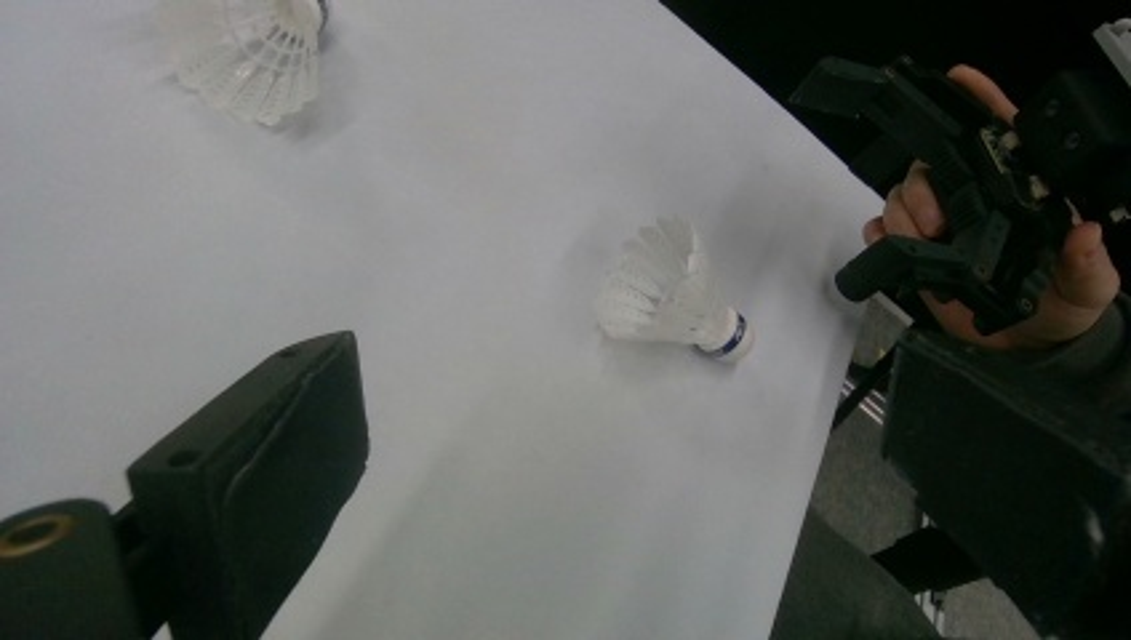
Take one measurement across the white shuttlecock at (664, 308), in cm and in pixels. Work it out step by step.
True size ≈ 5.5 cm
Opposite edges: (614, 337), (713, 281)
Size in pixels = √((713 - 614)² + (337 - 281)²) = 114 px
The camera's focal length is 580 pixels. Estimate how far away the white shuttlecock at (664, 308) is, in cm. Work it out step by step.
Distance = focal length · true size / size in pixels = 580 · 5.5 / 114 = 28.0 cm
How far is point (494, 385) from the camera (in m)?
0.24
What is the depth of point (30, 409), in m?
0.17
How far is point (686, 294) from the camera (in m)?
0.25
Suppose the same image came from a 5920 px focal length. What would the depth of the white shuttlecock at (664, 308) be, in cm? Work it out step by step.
Distance = focal length · true size / size in pixels = 5920 · 5.5 / 114 = 285.6 cm
